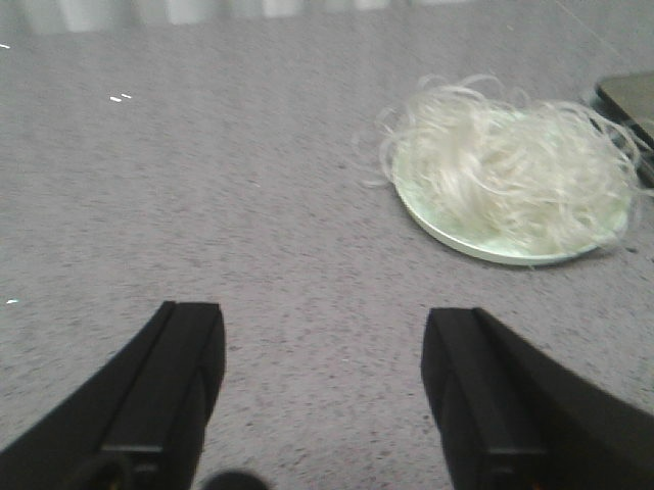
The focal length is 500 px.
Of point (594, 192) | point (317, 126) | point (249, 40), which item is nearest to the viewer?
point (594, 192)

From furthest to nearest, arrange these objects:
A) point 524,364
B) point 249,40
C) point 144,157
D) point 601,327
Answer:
1. point 249,40
2. point 144,157
3. point 601,327
4. point 524,364

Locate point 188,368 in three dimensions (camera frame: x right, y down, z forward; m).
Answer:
(-0.024, 0.026, 0.088)

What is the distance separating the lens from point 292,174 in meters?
0.447

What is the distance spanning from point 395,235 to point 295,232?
0.259ft

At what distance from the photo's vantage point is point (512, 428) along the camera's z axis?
3.09 inches

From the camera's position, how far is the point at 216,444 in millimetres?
283

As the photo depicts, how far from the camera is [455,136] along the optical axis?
1.186ft

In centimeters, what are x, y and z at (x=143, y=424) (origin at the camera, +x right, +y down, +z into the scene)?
(-2.8, 3.0, 7.6)

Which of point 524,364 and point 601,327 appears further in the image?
point 601,327

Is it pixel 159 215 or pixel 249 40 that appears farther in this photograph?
pixel 249 40

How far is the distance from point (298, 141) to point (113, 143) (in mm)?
177

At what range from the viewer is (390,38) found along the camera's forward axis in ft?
2.071

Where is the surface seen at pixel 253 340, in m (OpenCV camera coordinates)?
(-0.048, 0.078, 0.329)

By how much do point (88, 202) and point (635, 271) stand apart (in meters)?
0.431

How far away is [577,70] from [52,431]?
24.33 inches

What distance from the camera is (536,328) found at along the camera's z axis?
33.2cm

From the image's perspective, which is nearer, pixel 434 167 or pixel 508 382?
pixel 508 382

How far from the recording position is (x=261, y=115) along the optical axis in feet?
1.682

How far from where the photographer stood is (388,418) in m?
0.292

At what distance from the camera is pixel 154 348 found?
9.3 cm

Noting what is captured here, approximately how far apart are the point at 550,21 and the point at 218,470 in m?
0.649

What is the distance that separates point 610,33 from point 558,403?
0.693m
